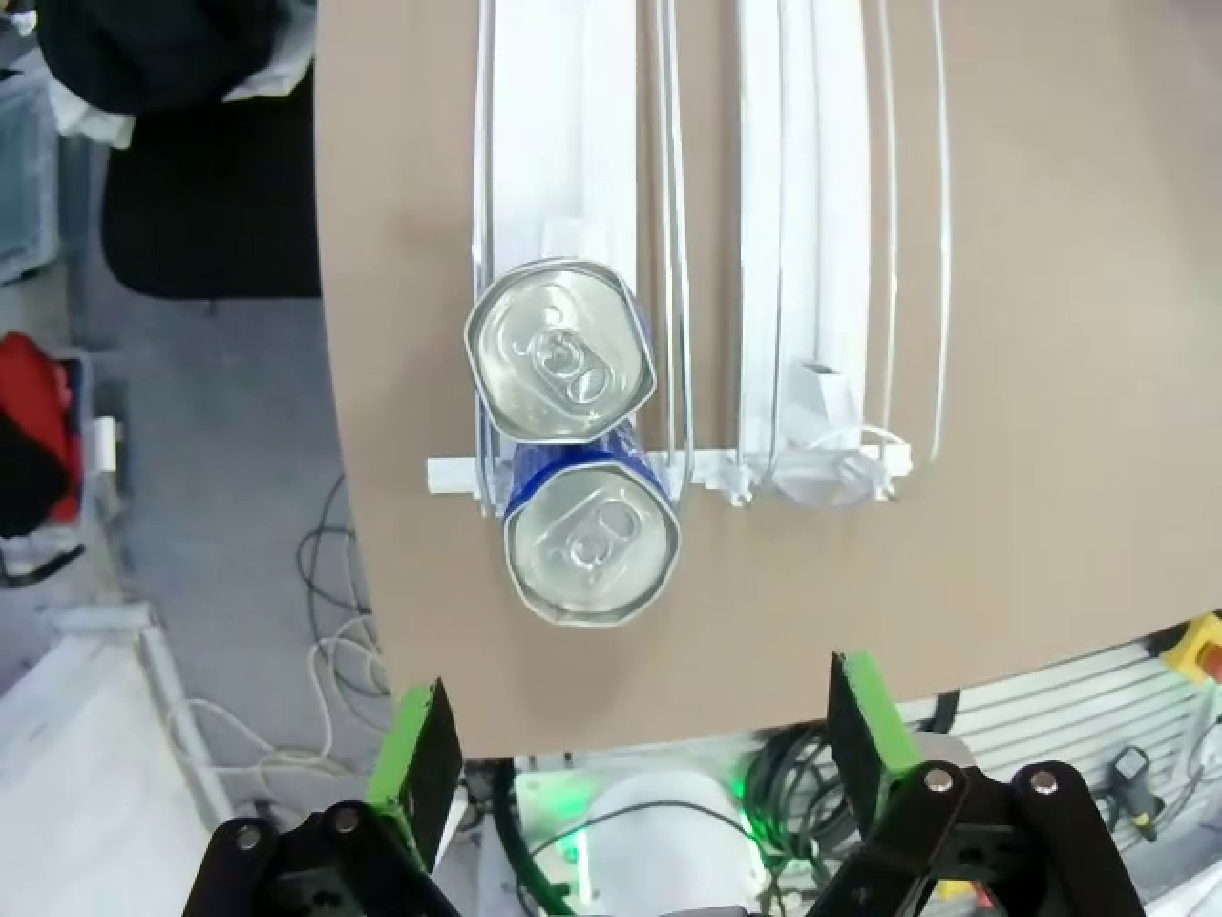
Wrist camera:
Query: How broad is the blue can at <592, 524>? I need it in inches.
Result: 2.0 inches
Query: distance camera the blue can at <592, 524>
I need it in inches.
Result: 7.8 inches
